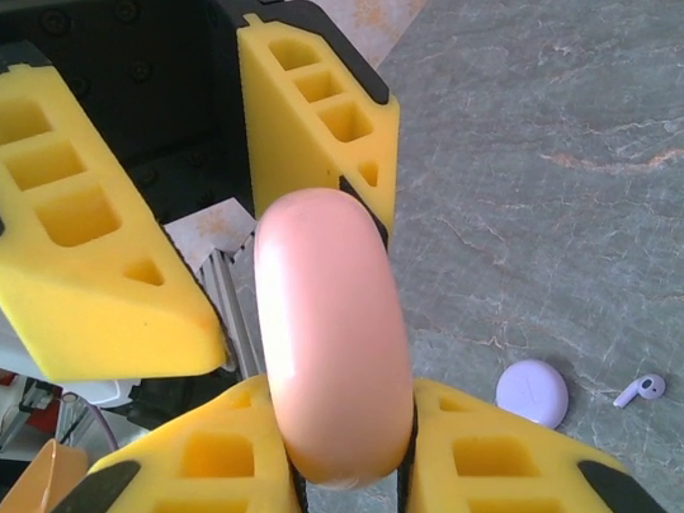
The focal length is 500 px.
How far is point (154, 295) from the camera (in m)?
0.075
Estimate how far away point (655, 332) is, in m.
0.312
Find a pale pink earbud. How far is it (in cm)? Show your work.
Location: (649, 387)
Endpoints: (621, 394), (664, 383)
Size in the image = √((664 - 621)² + (394 - 383)²) = 44 px
Real size ≈ 2.5 cm
Depth = focal length · real size / size in the image = 500 · 2.5 / 44 = 28.4 cm
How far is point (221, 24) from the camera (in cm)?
12.2
